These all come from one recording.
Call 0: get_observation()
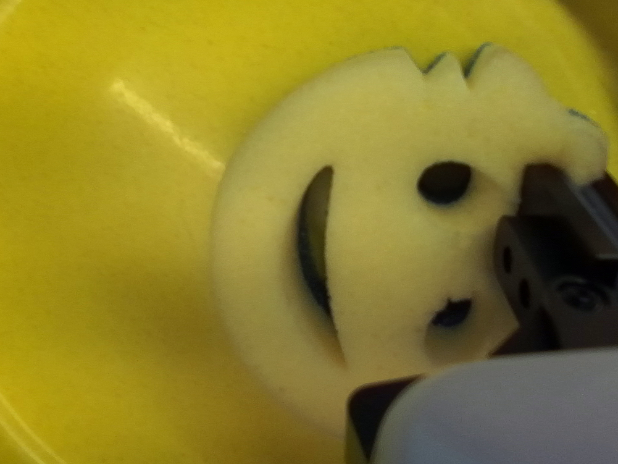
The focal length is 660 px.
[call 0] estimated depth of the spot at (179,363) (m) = 0.220
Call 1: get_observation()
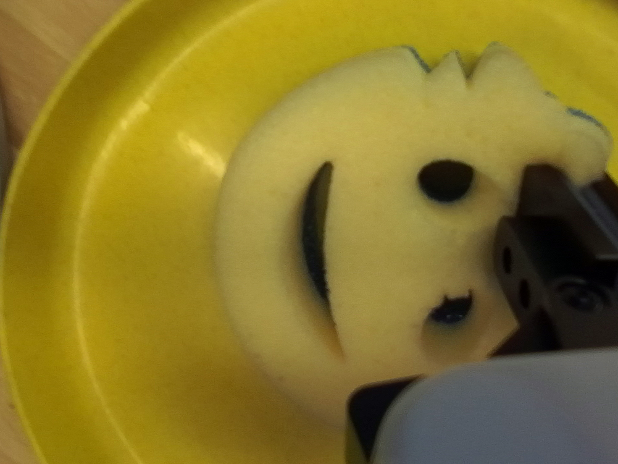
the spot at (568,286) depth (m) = 0.115
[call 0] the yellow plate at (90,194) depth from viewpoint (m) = 0.206
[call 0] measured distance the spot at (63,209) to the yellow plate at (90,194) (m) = 0.011
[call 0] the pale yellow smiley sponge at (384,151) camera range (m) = 0.161
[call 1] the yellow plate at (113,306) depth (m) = 0.224
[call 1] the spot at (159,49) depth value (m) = 0.191
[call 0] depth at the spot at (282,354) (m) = 0.180
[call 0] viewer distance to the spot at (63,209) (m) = 0.209
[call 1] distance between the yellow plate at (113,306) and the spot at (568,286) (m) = 0.157
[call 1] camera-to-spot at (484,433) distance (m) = 0.070
